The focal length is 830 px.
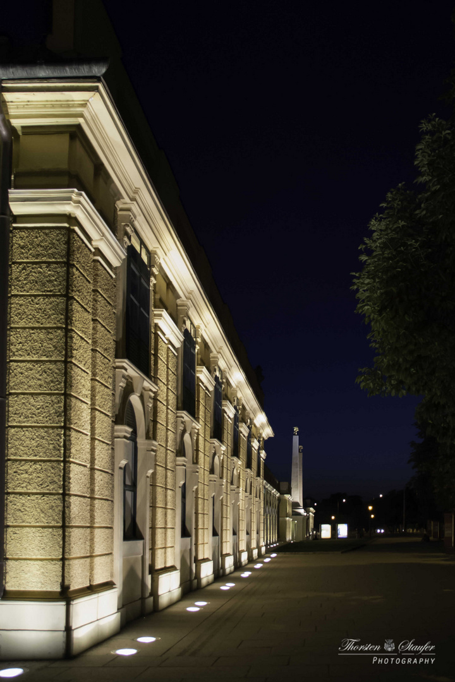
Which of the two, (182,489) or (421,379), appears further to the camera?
(182,489)

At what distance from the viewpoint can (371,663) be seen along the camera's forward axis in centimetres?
859

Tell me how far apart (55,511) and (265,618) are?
5.03 metres

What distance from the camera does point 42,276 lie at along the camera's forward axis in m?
9.67

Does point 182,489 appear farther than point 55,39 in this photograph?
Yes

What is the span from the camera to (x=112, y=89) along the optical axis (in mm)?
11703

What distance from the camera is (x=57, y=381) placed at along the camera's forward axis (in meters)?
9.45

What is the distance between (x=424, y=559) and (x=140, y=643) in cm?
2648

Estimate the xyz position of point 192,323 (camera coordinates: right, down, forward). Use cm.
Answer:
(-86, -43, 2020)

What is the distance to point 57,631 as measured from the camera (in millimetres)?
8820

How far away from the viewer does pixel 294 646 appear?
9727 mm

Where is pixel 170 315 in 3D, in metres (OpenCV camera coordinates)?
(-1.17, -0.52, 16.83)

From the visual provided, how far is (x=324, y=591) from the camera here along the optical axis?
17.8 m

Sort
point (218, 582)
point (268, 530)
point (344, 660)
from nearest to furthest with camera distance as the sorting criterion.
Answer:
point (344, 660)
point (218, 582)
point (268, 530)

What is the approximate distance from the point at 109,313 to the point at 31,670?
16.0 feet

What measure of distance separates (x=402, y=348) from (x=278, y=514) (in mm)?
54133

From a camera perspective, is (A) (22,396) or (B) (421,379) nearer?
(A) (22,396)

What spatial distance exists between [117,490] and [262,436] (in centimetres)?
3532

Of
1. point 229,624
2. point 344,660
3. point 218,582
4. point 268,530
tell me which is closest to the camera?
point 344,660

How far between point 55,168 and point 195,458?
440 inches

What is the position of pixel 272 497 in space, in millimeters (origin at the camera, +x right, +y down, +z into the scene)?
(2952, 10405, 54688)

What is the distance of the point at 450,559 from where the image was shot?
1357 inches

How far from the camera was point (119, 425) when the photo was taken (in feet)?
37.8
